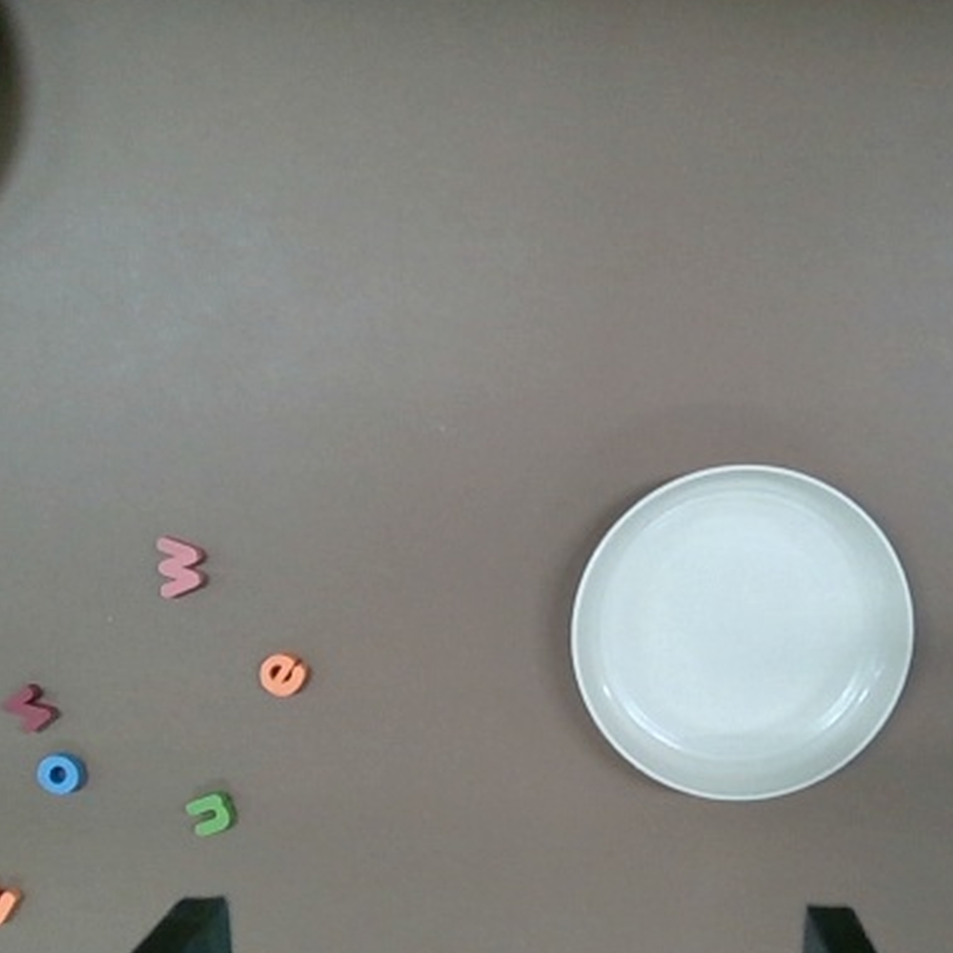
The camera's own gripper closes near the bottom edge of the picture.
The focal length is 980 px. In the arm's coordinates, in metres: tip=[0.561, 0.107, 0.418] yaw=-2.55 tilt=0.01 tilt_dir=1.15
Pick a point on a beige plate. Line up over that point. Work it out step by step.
Beige plate: pixel (740, 627)
Going straight down, the gripper lands at: (573, 585)
Gap right in the image ≈ 0.099 m
Gap up in the image ≈ -0.026 m
Image right, in the arm's axes = (cos(yaw), sin(yaw)) = (cos(-2.55), sin(-2.55)) = (-0.830, -0.558)
Image up, in the arm's axes = (-sin(yaw), cos(yaw)) = (0.558, -0.830)
Move = gap right × image right + gap up × image up = 0.099 × (-0.830, -0.558) + (-0.026) × (0.558, -0.830) = (-0.097, -0.034) m
Goal = tip + move = (0.561, 0.107) + (-0.097, -0.034) = (0.464, 0.073) m
Distance to move = √((-0.097)² + (-0.034)²) = 0.103 m
Lined up before moving (within 0.02 m)? 0.103 ≥ 0.02, so no
